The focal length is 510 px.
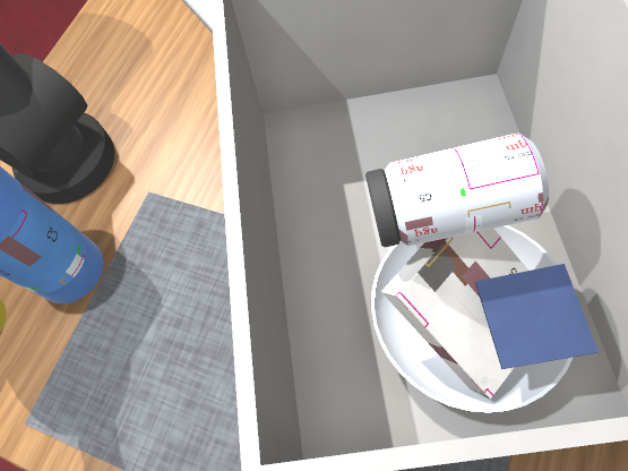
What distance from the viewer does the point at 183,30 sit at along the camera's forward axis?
26.90 inches

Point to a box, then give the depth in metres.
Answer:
(456, 302), 0.420 metres

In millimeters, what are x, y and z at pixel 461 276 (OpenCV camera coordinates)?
(118, 32, 421)

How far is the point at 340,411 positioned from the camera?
475 millimetres

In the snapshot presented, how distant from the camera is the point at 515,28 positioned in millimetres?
533

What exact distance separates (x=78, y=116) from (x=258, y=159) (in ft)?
0.72

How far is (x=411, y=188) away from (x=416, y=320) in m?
0.11

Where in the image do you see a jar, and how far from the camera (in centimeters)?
(458,190), 36.5 centimeters

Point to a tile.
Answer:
(535,317)

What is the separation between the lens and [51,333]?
0.53 metres

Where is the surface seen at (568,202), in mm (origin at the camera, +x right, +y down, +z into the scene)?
(238, -32, 492)

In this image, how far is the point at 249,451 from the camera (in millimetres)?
264

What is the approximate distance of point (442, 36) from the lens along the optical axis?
1.758ft

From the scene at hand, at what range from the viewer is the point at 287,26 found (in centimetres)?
49.1

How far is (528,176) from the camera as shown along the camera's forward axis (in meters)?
0.36
